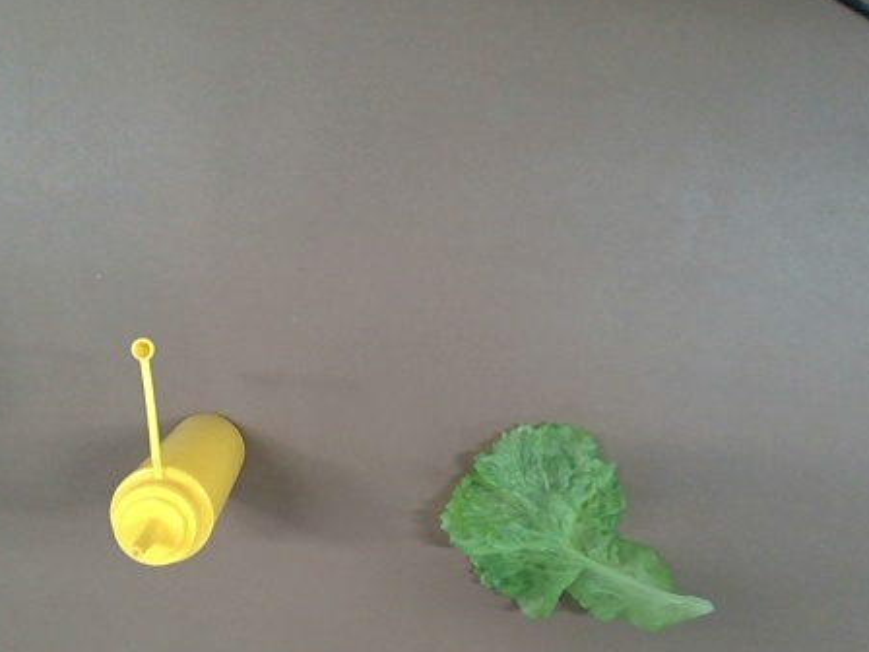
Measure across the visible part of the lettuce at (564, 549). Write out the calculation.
Actual span ≈ 13.4 cm
Edges: (492, 447), (613, 618)
Span in pixels = √((613 - 492)² + (618 - 447)²) = 209 px
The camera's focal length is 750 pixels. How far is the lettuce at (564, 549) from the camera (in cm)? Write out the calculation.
Distance from the camera = focal length × actual span / span in pixels = 750 × 13.4 / 209 = 48.1 cm
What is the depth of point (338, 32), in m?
0.43
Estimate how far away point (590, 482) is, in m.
0.47
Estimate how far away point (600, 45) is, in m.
0.43
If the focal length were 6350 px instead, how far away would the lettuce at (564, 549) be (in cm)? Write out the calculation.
Distance from the camera = focal length × actual span / span in pixels = 6350 × 13.4 / 209 = 407.1 cm
